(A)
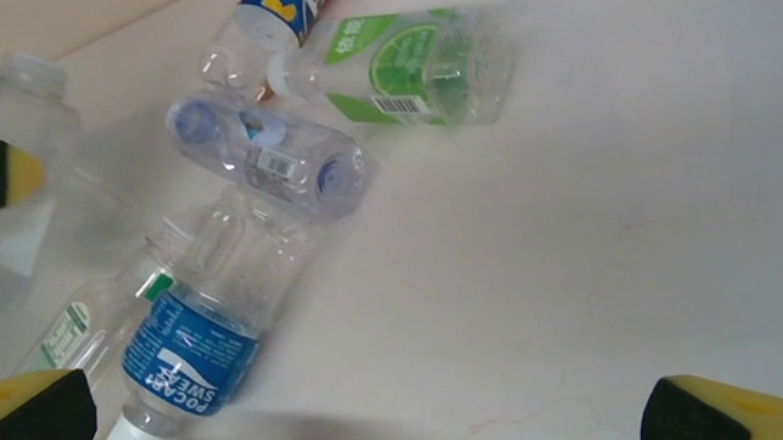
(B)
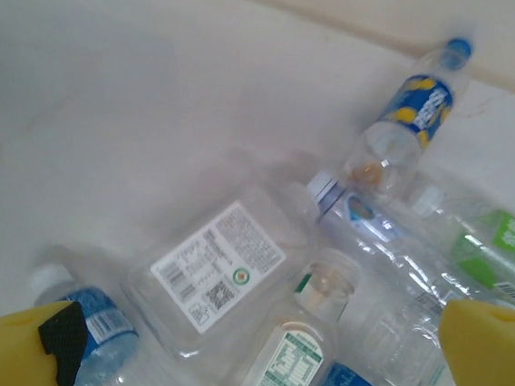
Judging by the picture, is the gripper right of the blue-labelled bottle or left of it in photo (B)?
left
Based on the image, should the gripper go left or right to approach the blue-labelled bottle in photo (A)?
left
